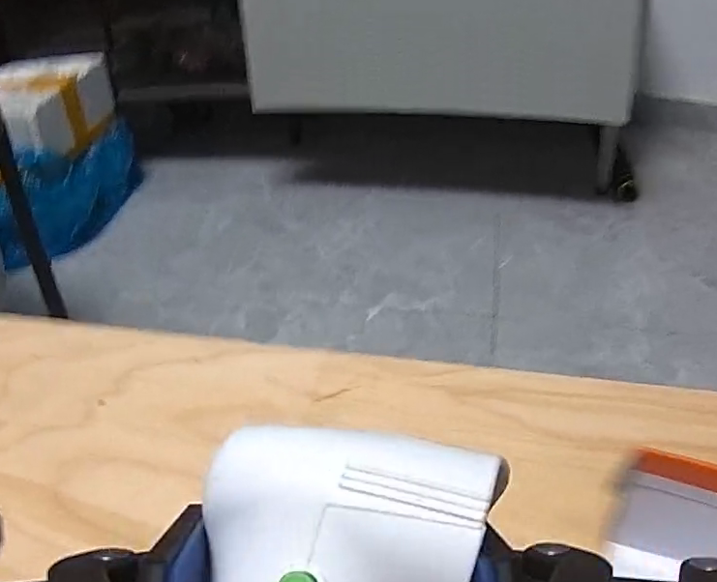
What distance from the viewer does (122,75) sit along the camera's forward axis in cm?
127.1

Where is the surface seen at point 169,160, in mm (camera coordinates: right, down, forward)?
(-386, -272, 1430)

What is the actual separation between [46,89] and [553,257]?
85.4cm

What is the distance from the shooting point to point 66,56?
4.041ft

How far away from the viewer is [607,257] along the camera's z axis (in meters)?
1.07

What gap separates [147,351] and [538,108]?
2.865 feet

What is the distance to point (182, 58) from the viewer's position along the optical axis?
1.28 m

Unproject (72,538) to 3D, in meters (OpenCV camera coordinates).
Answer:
(-0.111, 0.096, 0.252)

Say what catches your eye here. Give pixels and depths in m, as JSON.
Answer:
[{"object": "white plug adapter", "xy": [359, 541], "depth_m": 0.108}, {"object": "table", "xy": [127, 406], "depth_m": 0.312}]

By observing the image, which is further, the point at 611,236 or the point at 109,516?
the point at 611,236

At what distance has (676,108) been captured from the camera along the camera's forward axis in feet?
4.75

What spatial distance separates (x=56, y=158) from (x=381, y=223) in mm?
543

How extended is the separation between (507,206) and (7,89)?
0.88m

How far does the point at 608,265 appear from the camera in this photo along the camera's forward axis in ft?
3.47

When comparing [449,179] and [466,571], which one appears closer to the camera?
[466,571]

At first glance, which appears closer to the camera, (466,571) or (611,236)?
(466,571)

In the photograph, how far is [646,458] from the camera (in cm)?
21.4

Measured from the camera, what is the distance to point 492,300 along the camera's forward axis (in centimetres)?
99.6
